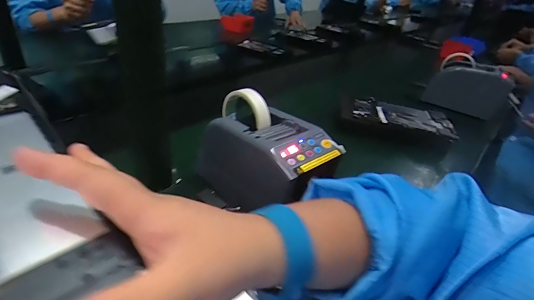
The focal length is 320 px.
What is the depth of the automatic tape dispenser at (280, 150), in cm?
47.0
